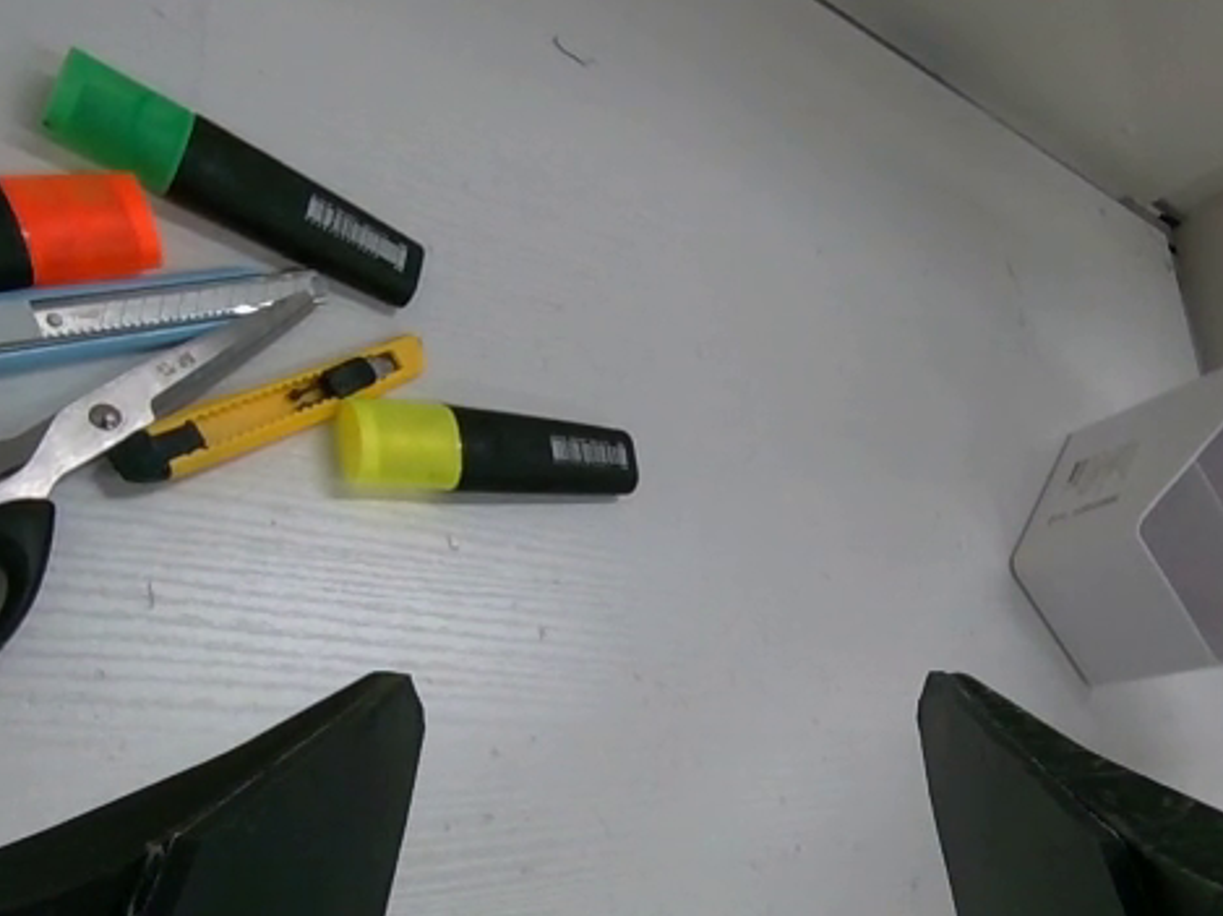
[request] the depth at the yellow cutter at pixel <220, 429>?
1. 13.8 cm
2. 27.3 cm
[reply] 2. 27.3 cm
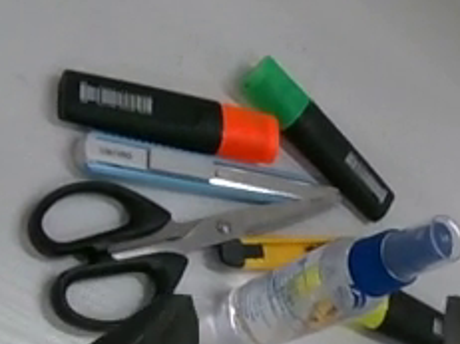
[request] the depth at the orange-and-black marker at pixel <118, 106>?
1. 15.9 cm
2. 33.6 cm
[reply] 2. 33.6 cm
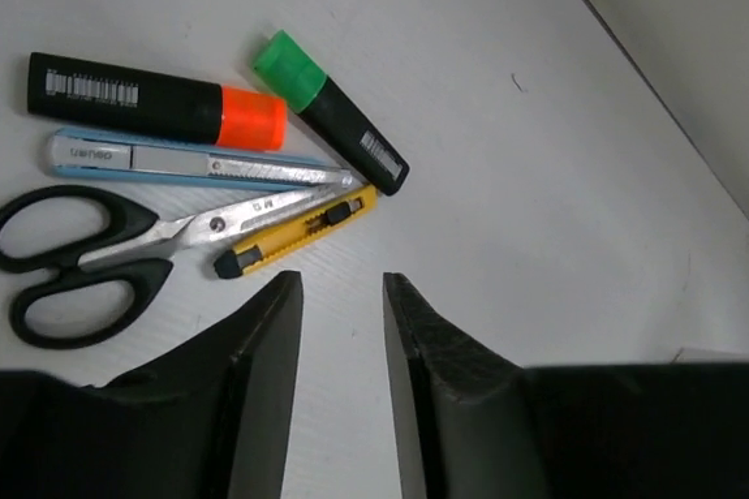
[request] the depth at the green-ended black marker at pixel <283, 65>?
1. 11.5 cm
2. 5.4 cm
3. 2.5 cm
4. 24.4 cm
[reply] 4. 24.4 cm
